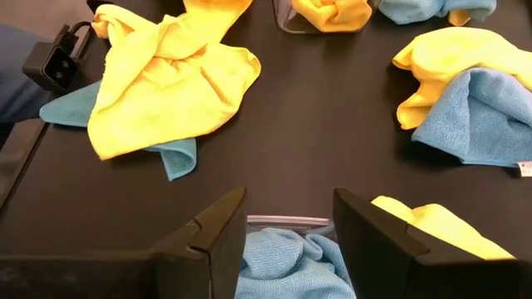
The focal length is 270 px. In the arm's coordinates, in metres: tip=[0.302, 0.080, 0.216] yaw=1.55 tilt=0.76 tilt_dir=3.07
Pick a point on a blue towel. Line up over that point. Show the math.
Blue towel: pixel (67, 111)
Spot straight below the gripper: (273, 233)
Gap right in the image ≈ -0.245 m
Gap up in the image ≈ 0.145 m
Image right, in the arm's axes = (cos(yaw), sin(yaw)) = (cos(1.55), sin(1.55)) = (0.021, 1.000)
Image up, in the arm's axes = (-sin(yaw), cos(yaw)) = (-1.000, 0.021)
Move = gap right × image right + gap up × image up = -0.245 × (0.021, 1.000) + 0.145 × (-1.000, 0.021) = (-0.150, -0.242) m
Goal = tip + move = (0.302, 0.080) + (-0.150, -0.242) = (0.152, -0.162) m
Distance to move = √((-0.150)² + (-0.242)²) = 0.285 m
Already lined up (within 0.02 m)? 0.285 ≥ 0.02, so no
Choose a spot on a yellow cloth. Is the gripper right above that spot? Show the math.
Yellow cloth: pixel (179, 77)
Spot straight below the gripper: (273, 233)
Gap right in the image ≈ -0.112 m
Gap up in the image ≈ 0.188 m
Image right, in the arm's axes = (cos(yaw), sin(yaw)) = (cos(1.55), sin(1.55)) = (0.021, 1.000)
Image up, in the arm's axes = (-sin(yaw), cos(yaw)) = (-1.000, 0.021)
Move = gap right × image right + gap up × image up = -0.112 × (0.021, 1.000) + 0.188 × (-1.000, 0.021) = (-0.190, -0.108) m
Goal = tip + move = (0.302, 0.080) + (-0.190, -0.108) = (0.112, -0.028) m
Distance to move = √((-0.190)² + (-0.108)²) = 0.219 m
Lined up (within 0.02 m)? 0.219 ≥ 0.02, so no
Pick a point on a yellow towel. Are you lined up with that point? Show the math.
Yellow towel: pixel (429, 217)
Spot straight below the gripper: (273, 233)
Gap right in the image ≈ 0.185 m
Gap up in the image ≈ 0.025 m
Image right, in the arm's axes = (cos(yaw), sin(yaw)) = (cos(1.55), sin(1.55)) = (0.021, 1.000)
Image up, in the arm's axes = (-sin(yaw), cos(yaw)) = (-1.000, 0.021)
Move = gap right × image right + gap up × image up = 0.185 × (0.021, 1.000) + 0.025 × (-1.000, 0.021) = (-0.021, 0.186) m
Goal = tip + move = (0.302, 0.080) + (-0.021, 0.186) = (0.281, 0.266) m
Distance to move = √((-0.021)² + 0.186²) = 0.187 m
Lined up (within 0.02 m)? 0.187 ≥ 0.02, so no
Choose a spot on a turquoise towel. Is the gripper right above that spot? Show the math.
Turquoise towel: pixel (475, 125)
Spot straight below the gripper: (273, 233)
Gap right in the image ≈ 0.274 m
Gap up in the image ≈ 0.144 m
Image right, in the arm's axes = (cos(yaw), sin(yaw)) = (cos(1.55), sin(1.55)) = (0.021, 1.000)
Image up, in the arm's axes = (-sin(yaw), cos(yaw)) = (-1.000, 0.021)
Move = gap right × image right + gap up × image up = 0.274 × (0.021, 1.000) + 0.144 × (-1.000, 0.021) = (-0.138, 0.277) m
Goal = tip + move = (0.302, 0.080) + (-0.138, 0.277) = (0.164, 0.357) m
Distance to move = √((-0.138)² + 0.277²) = 0.309 m
Lined up (within 0.02 m)? 0.309 ≥ 0.02, so no
